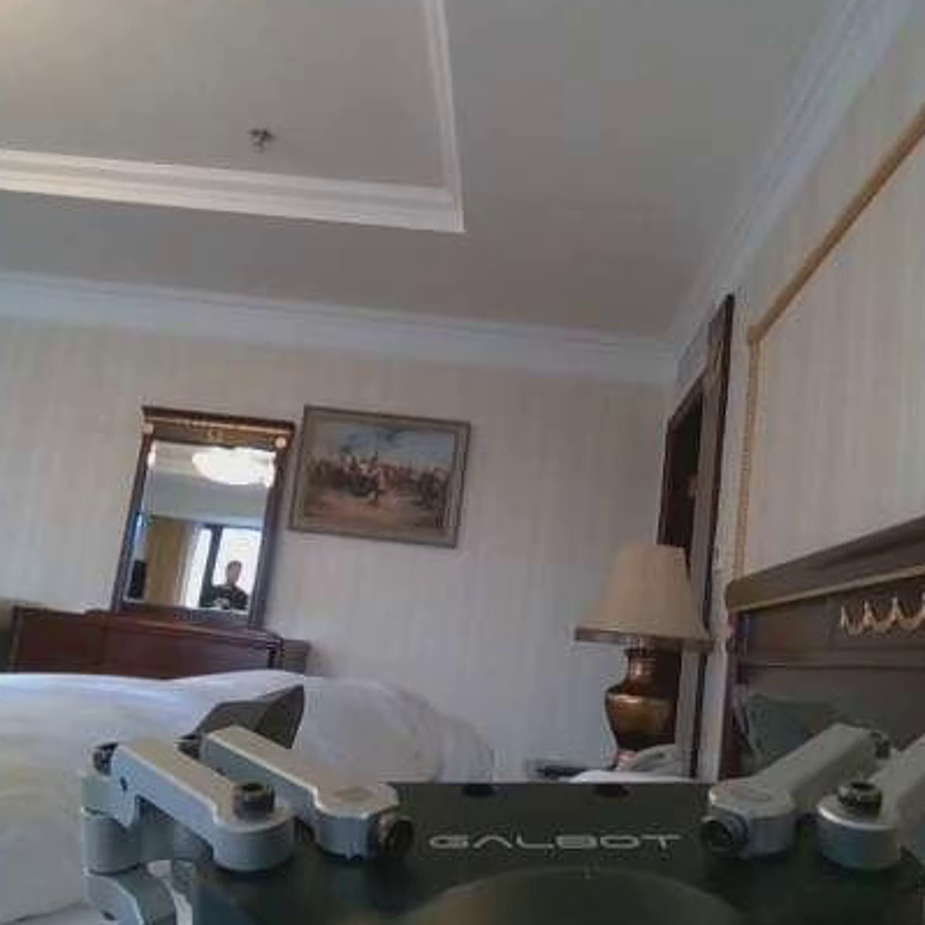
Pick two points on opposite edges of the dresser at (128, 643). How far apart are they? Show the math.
Real size ≈ 121.4 cm
Edges: (13, 638), (307, 653)
Size in pixels = √((307 - 13)² + (653 - 638)²) = 294 px
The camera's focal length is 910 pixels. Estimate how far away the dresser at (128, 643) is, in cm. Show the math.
Depth = focal length × real size / size in pixels = 910 × 121.4 / 294 = 375.8 cm
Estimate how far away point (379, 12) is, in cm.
250.2
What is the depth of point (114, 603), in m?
4.18
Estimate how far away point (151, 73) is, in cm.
289.3
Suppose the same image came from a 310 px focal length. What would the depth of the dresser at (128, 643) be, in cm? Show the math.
Depth = focal length × real size / size in pixels = 310 × 121.4 / 294 = 128.0 cm
